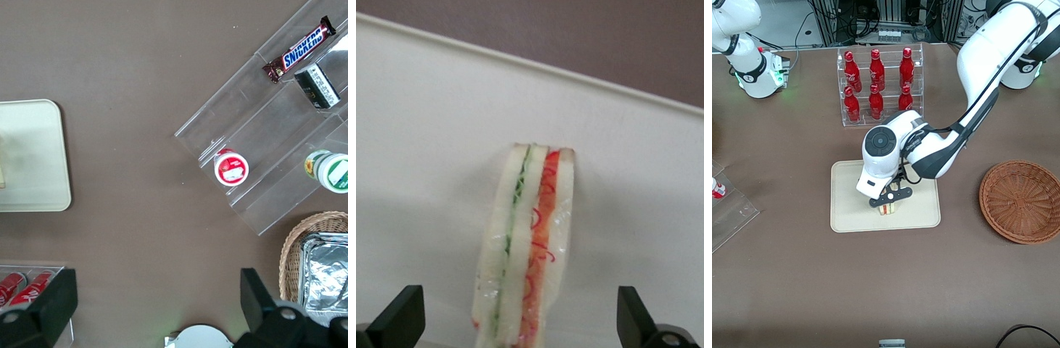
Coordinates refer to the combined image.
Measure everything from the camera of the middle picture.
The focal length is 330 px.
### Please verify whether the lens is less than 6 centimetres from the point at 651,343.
no

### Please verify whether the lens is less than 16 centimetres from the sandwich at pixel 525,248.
no

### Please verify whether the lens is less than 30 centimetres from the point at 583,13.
yes

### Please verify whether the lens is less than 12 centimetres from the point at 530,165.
no

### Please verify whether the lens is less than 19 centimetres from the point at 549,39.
no

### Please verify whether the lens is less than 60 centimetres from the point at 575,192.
yes

